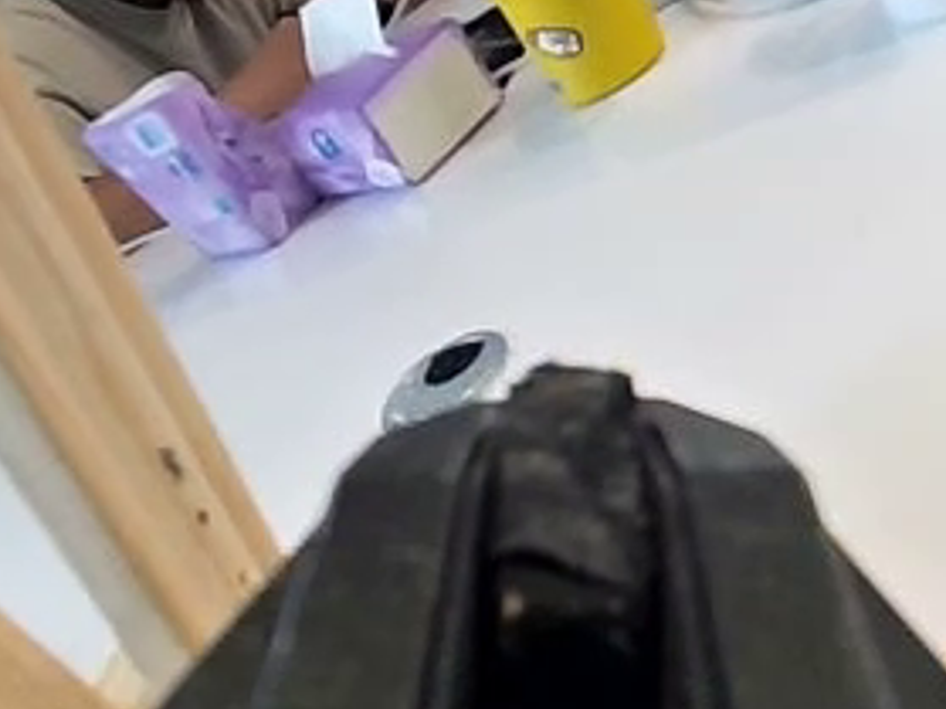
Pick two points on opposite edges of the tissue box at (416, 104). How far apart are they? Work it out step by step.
Real size ≈ 14.0 cm
Endpoints: (299, 168), (481, 69)
Size in pixels = √((481 − 299)² + (168 − 69)²) = 207 px
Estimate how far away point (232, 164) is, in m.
0.681
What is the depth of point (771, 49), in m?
0.483
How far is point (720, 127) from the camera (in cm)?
45.0
